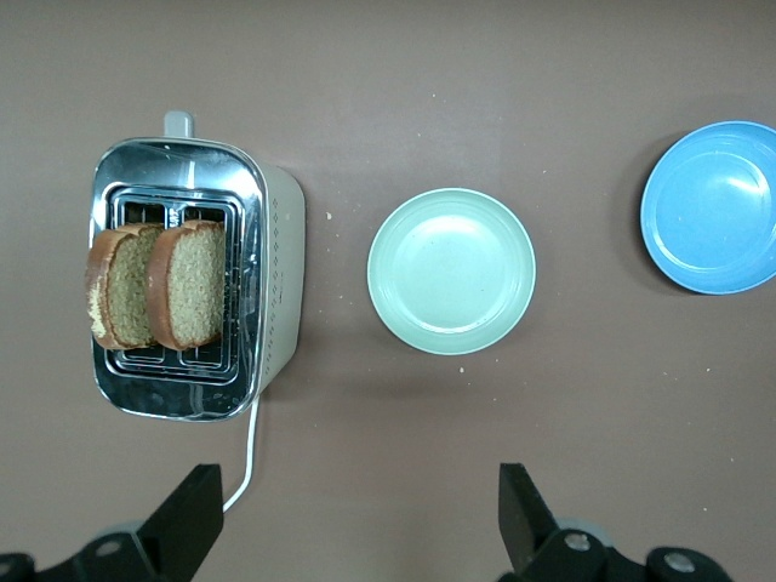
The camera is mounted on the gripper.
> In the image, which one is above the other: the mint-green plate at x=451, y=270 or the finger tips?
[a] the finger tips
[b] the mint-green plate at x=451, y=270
[b] the mint-green plate at x=451, y=270
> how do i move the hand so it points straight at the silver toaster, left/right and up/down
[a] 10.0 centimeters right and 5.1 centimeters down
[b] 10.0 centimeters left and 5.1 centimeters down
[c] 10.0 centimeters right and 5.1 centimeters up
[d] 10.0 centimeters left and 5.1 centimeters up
[d] 10.0 centimeters left and 5.1 centimeters up
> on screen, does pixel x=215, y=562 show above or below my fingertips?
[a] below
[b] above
[a] below
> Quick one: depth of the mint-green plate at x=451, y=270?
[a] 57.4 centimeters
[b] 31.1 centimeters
[a] 57.4 centimeters
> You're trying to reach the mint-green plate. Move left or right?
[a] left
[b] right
[b] right
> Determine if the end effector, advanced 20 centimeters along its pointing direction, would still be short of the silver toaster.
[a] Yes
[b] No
[a] Yes
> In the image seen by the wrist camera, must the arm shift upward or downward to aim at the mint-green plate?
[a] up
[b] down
[a] up
